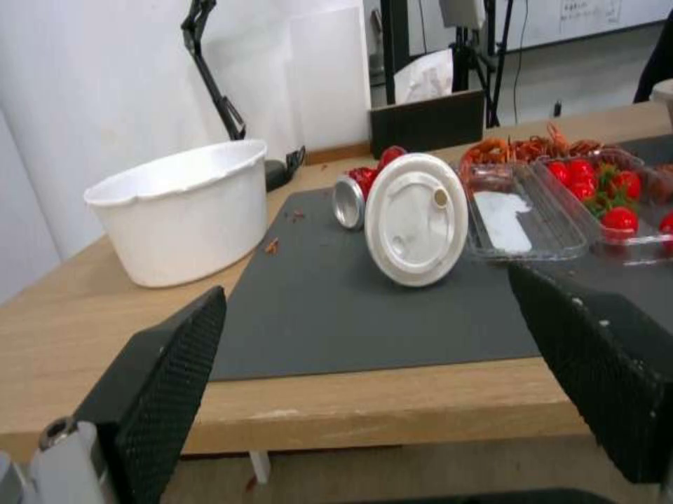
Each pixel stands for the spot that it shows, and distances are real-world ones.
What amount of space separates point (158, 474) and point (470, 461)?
1.157 m

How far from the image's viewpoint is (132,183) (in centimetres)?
49.4

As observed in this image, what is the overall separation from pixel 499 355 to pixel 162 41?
87.1 cm

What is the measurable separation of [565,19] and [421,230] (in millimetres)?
2701

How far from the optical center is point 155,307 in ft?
1.253

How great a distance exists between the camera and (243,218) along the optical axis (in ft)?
1.385

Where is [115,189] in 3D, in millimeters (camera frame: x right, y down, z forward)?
(-297, -70, 463)

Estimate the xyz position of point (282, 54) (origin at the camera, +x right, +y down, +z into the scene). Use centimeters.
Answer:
(-11.7, -34.7, 77.6)

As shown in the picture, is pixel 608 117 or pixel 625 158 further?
pixel 608 117

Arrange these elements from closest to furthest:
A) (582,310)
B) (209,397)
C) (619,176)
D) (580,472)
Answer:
(582,310), (209,397), (619,176), (580,472)

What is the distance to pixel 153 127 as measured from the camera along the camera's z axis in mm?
859

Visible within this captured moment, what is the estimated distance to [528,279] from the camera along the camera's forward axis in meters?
0.107

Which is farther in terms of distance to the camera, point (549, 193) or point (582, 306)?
point (549, 193)

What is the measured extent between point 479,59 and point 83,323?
2088 millimetres

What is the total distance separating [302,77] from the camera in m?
0.745

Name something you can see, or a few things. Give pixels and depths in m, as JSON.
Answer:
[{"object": "can", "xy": [350, 199], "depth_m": 0.431}]

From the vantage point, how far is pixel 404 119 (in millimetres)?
689

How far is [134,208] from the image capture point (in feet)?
1.178
